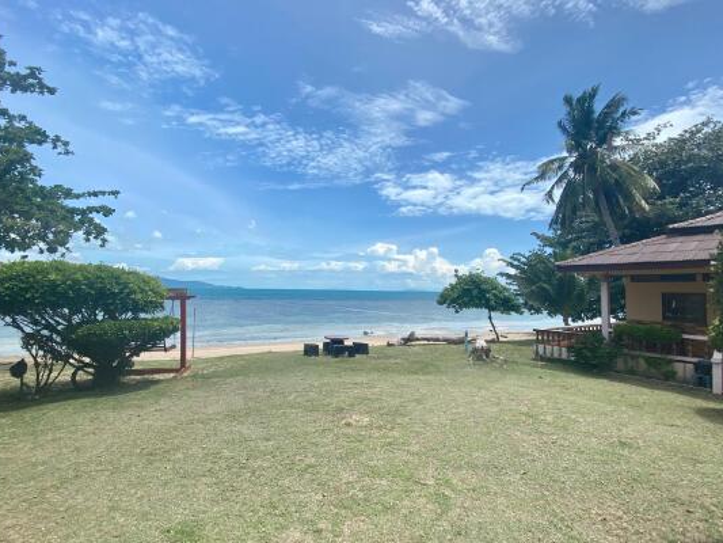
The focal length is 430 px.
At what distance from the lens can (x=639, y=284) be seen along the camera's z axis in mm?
16121

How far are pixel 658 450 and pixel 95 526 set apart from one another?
23.5ft

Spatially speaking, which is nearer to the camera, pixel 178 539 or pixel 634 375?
pixel 178 539

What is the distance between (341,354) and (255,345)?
51.9 feet

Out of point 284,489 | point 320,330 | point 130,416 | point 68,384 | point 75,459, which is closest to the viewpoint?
point 284,489

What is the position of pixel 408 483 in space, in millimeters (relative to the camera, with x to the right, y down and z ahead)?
(555, 2496, 5057)

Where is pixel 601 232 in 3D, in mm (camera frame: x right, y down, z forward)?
(13971, -2246, 25195)

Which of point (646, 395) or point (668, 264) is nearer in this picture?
point (646, 395)

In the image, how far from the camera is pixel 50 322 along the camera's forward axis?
11381 millimetres

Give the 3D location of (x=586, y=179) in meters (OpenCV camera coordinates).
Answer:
(12.76, -5.19, 24.53)

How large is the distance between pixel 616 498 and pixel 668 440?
9.01 ft

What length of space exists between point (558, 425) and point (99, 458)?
7215 mm

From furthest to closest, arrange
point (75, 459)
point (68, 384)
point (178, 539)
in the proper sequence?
point (68, 384), point (75, 459), point (178, 539)

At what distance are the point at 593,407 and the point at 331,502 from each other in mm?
6300

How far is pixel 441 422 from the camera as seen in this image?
745 centimetres

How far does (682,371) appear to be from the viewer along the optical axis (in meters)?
11.8

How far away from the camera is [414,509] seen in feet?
14.7

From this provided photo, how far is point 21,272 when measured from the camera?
1067 cm

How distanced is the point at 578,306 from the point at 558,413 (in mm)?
15405

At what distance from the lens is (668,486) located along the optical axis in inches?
196

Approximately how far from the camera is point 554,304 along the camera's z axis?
71.9 ft

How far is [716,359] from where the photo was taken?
35.7 ft

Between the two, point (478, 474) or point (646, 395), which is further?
point (646, 395)
